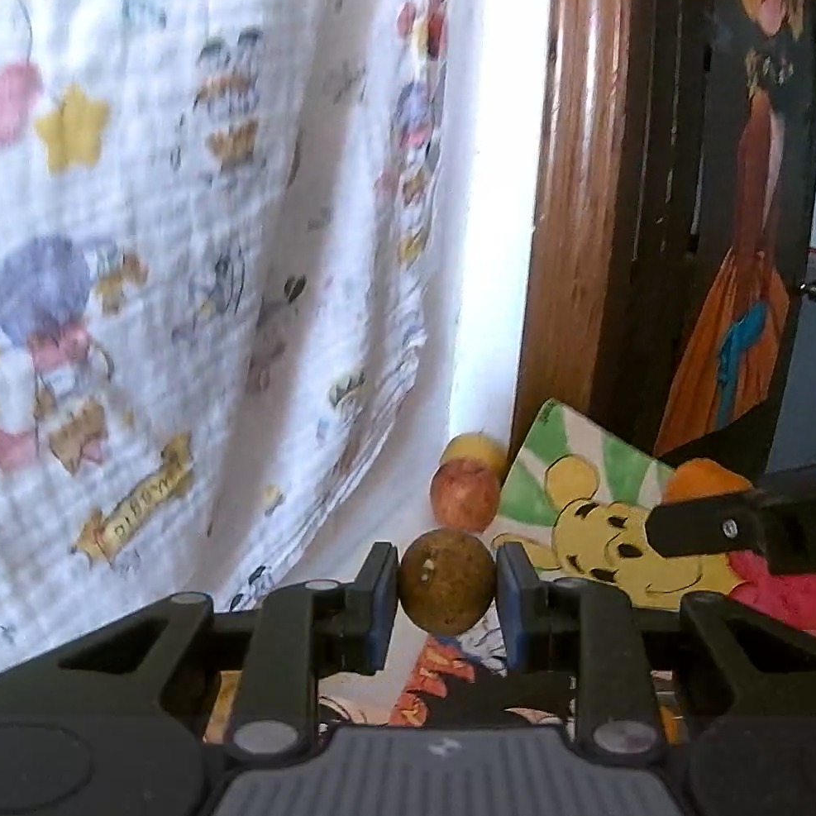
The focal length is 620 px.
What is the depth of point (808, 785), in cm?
4.3
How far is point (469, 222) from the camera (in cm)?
58.0
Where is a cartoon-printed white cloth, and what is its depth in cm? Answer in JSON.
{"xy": [112, 102], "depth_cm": 17.1}
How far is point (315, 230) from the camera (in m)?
0.342
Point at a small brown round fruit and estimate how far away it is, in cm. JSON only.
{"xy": [447, 569], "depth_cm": 13.6}
